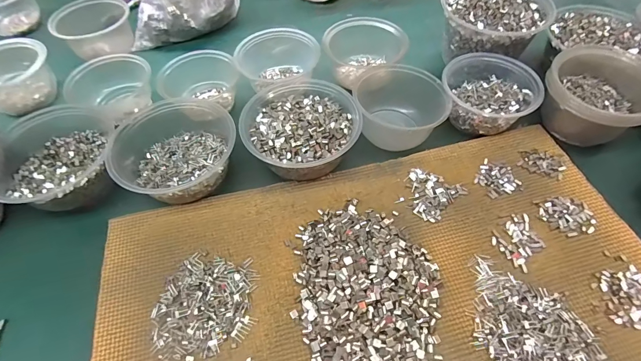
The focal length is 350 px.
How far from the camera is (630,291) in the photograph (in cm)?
31.7

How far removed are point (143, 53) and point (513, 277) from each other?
617mm

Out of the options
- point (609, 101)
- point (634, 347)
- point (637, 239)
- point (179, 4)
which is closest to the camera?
point (634, 347)

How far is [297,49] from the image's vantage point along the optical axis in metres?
0.534

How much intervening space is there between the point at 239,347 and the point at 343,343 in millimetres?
92

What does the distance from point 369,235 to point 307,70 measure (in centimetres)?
26.9

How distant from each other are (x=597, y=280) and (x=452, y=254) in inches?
5.15

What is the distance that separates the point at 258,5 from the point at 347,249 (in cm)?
51.8

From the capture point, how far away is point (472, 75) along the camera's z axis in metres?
0.491

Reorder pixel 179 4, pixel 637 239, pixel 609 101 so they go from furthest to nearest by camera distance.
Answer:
pixel 179 4, pixel 609 101, pixel 637 239

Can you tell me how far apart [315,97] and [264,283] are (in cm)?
23.2

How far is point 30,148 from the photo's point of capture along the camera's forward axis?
0.464 metres

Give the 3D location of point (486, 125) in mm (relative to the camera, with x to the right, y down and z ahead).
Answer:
(200, -67, 420)

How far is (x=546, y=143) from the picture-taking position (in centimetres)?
42.3

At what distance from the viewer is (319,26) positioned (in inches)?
25.27

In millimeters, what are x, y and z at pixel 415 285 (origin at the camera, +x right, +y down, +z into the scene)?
(87, 96, 319)

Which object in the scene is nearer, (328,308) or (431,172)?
(328,308)

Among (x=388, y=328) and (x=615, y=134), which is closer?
(x=388, y=328)

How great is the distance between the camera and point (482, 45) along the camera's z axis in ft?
1.515

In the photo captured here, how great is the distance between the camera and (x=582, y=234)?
35.1cm

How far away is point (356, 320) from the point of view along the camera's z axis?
0.302 metres

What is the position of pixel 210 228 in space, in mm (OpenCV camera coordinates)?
(-119, 52, 375)

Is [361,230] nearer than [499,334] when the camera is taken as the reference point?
No
